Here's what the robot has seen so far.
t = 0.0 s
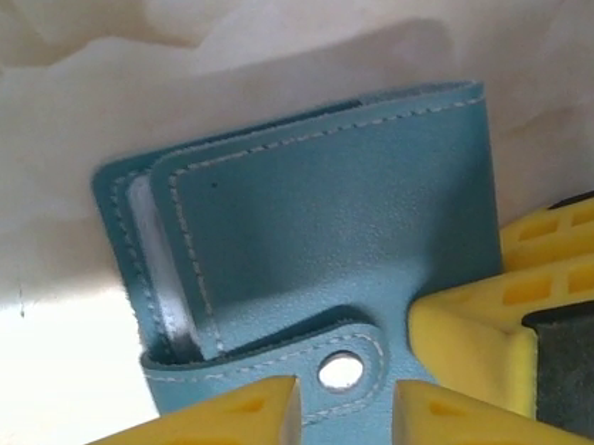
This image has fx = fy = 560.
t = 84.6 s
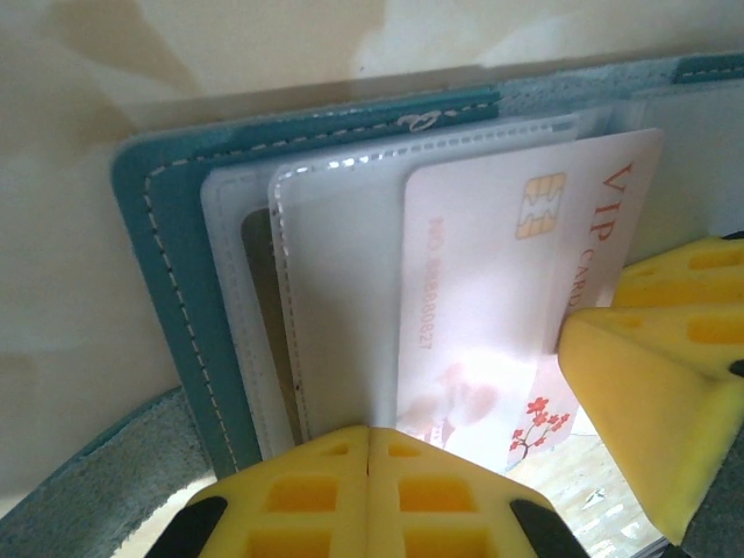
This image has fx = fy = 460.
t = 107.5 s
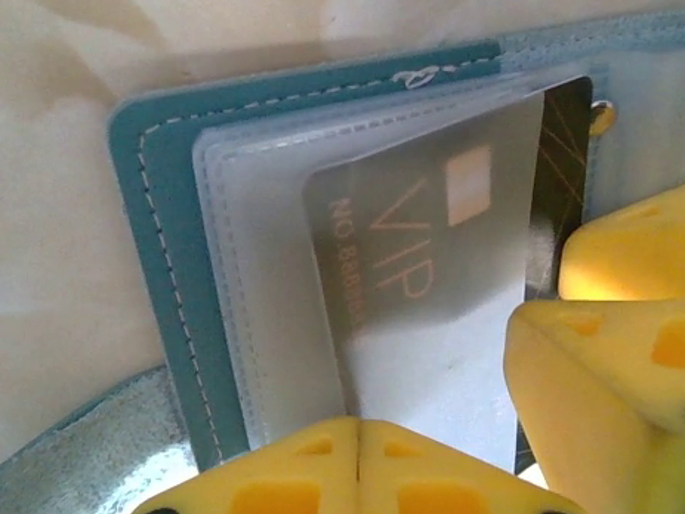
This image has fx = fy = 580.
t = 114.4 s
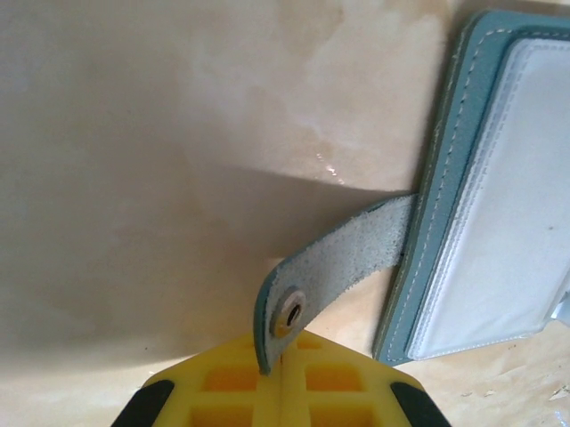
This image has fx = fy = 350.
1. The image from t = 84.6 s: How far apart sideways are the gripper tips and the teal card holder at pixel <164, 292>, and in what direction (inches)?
left by 1
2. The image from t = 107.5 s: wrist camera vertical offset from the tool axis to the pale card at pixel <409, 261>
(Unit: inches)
up by 1
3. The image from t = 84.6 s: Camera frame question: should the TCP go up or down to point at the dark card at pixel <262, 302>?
up
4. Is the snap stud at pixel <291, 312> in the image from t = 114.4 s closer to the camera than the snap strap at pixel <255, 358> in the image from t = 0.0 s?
yes
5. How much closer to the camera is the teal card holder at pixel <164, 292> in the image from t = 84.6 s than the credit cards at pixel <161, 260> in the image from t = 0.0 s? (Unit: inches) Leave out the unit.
2
